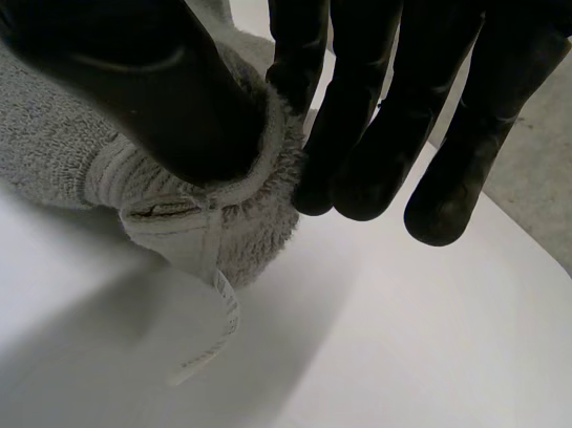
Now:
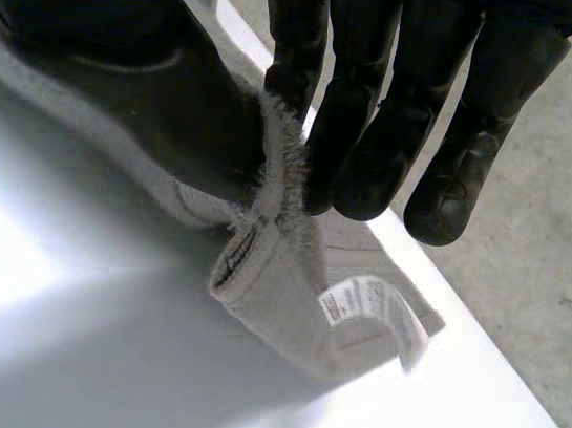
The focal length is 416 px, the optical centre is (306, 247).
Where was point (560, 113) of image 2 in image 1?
out of view
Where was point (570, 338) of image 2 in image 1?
[526, 152]
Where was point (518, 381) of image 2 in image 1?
[487, 200]
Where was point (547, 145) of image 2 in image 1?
out of view
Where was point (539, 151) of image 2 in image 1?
out of view
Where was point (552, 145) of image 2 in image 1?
out of view
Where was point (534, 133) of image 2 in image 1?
out of view
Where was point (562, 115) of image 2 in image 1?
out of view
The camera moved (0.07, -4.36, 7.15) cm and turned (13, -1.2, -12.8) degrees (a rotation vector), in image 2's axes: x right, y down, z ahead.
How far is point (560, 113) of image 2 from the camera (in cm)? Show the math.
In image 1: out of view, so can't triangulate
Depth ≈ 49.5 cm
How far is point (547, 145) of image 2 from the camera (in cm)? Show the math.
In image 1: out of view, so can't triangulate
Depth ≈ 50.6 cm
